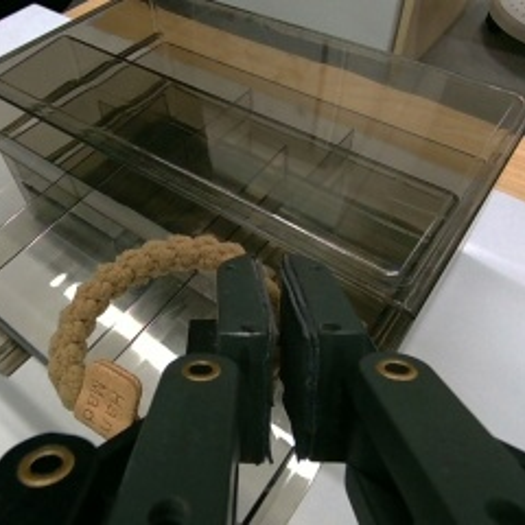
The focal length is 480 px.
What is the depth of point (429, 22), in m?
1.526
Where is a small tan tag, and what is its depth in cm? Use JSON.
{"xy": [110, 394], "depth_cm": 8.8}
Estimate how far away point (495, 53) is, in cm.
160.9
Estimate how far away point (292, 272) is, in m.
0.101
